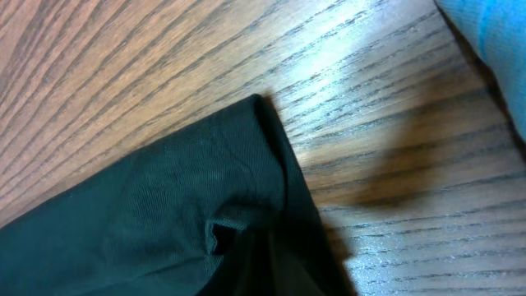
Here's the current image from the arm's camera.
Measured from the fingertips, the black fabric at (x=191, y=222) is 4.5 centimeters away.
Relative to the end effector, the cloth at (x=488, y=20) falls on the right.
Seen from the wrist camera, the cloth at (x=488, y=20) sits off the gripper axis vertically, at 7.2 centimeters up.
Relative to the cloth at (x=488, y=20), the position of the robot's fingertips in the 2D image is lower.
